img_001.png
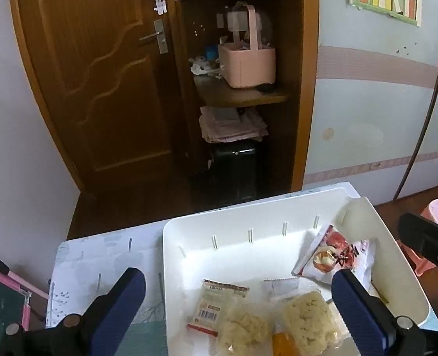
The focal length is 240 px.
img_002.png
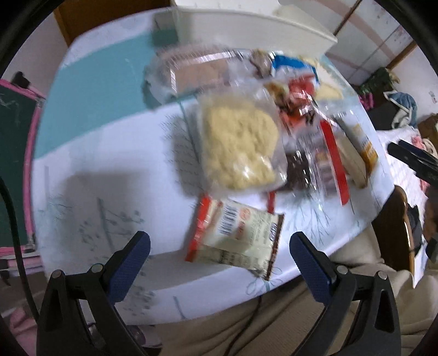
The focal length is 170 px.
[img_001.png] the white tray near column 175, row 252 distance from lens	0.341 meters
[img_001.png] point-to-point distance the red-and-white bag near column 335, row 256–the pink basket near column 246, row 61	0.702 meters
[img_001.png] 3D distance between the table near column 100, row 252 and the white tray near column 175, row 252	0.180 meters
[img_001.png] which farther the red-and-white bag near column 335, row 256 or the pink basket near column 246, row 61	the pink basket
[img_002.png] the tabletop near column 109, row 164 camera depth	0.164 meters
